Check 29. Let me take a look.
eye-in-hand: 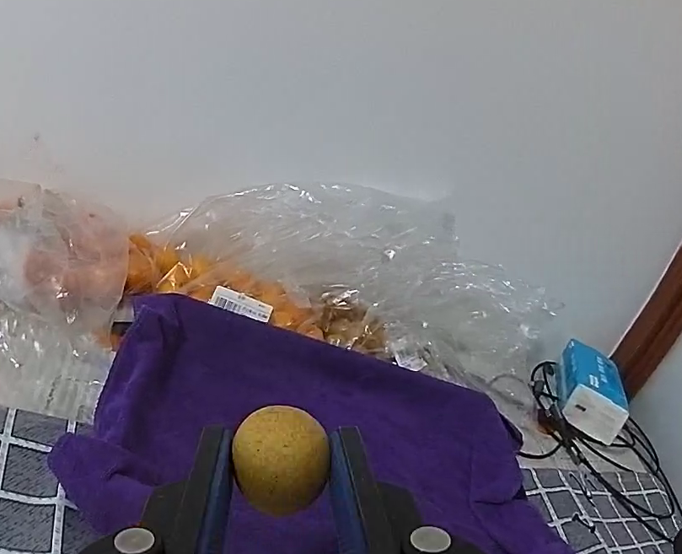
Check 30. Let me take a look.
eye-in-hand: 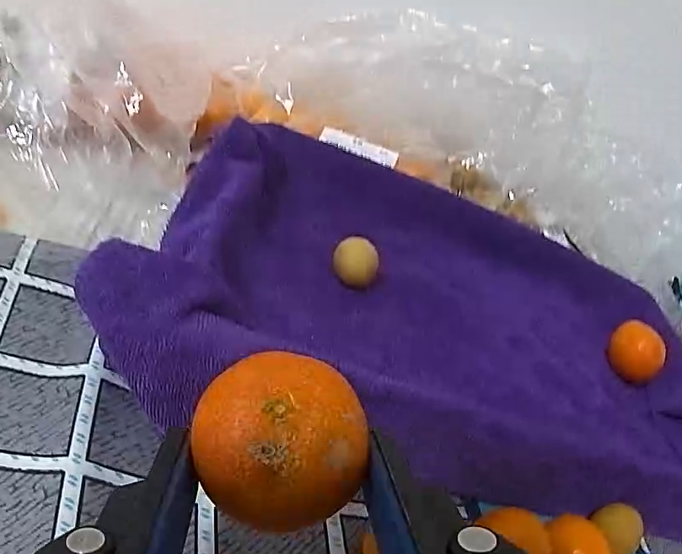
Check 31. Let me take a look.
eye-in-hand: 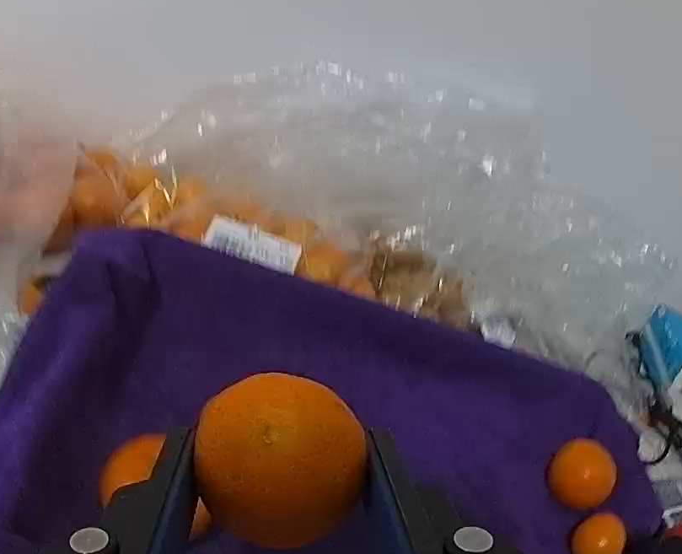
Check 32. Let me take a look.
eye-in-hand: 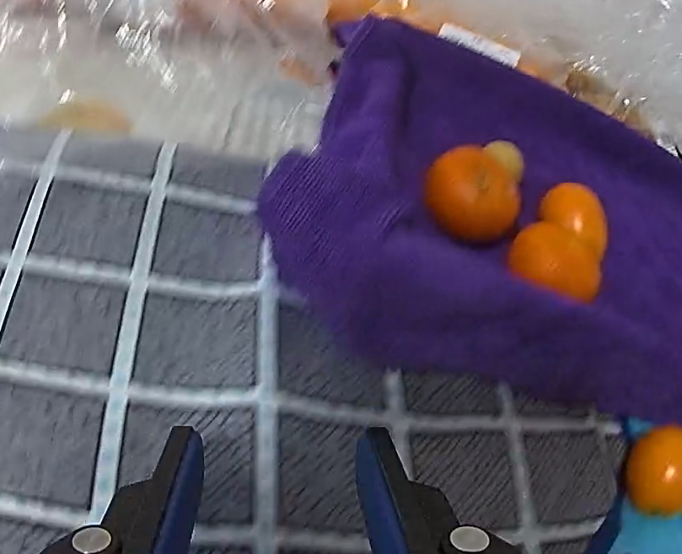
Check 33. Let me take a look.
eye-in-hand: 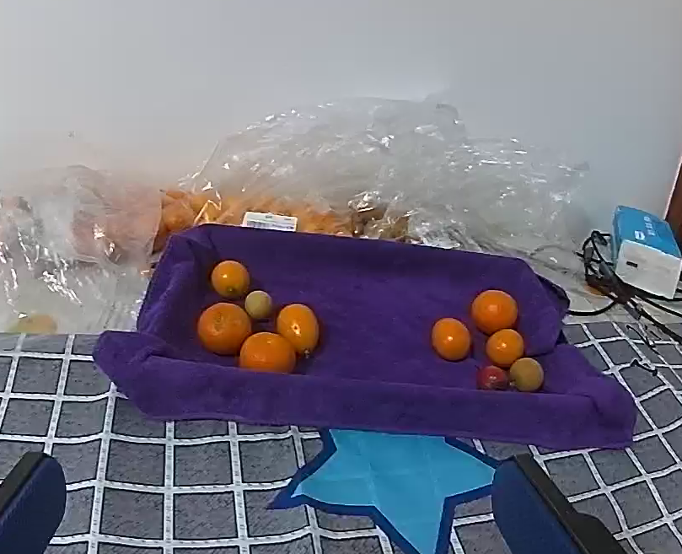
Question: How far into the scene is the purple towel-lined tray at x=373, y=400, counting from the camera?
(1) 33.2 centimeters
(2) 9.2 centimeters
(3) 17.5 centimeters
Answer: 1

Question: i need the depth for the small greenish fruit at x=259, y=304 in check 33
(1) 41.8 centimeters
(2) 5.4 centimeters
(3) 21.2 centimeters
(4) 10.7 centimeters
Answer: 1

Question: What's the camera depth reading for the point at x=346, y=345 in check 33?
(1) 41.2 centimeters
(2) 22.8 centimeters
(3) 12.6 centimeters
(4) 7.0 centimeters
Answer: 1

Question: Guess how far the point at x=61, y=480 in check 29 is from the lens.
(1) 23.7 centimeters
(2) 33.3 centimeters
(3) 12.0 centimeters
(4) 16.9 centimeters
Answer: 1

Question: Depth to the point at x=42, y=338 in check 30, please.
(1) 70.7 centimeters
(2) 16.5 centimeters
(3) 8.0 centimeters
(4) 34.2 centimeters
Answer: 2

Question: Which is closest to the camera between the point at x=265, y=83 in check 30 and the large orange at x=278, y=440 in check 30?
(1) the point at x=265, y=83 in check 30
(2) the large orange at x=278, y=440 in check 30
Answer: 2

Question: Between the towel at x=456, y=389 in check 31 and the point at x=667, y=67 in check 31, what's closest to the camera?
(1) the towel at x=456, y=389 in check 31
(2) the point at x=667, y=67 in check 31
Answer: 1

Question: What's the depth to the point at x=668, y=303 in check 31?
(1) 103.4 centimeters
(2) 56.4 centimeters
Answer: 2

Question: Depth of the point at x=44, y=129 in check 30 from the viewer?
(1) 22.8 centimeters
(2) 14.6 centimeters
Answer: 1

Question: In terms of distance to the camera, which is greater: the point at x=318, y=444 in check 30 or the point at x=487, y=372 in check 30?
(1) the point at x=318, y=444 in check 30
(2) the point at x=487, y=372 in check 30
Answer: 2

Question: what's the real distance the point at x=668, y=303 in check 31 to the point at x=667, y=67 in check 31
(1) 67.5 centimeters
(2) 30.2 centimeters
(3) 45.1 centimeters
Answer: 2

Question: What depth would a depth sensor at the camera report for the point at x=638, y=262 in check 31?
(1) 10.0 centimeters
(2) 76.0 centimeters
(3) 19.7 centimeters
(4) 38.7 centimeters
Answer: 4

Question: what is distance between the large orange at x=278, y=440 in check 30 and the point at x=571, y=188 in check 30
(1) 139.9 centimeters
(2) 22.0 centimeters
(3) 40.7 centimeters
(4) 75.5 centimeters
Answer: 3

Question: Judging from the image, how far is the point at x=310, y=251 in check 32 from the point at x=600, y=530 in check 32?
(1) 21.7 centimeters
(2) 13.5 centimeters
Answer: 2

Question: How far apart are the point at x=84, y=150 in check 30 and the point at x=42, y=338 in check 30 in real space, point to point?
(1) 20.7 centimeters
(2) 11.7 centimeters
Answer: 2

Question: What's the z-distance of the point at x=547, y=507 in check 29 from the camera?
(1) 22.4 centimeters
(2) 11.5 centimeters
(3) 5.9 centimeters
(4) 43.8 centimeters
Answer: 4

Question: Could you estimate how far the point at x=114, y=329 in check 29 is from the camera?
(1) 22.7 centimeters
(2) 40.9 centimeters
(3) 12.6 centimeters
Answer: 2

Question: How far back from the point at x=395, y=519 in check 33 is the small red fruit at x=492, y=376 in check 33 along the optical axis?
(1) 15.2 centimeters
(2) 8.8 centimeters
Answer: 2

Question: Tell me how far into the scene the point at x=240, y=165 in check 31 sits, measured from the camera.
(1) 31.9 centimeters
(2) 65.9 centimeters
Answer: 1

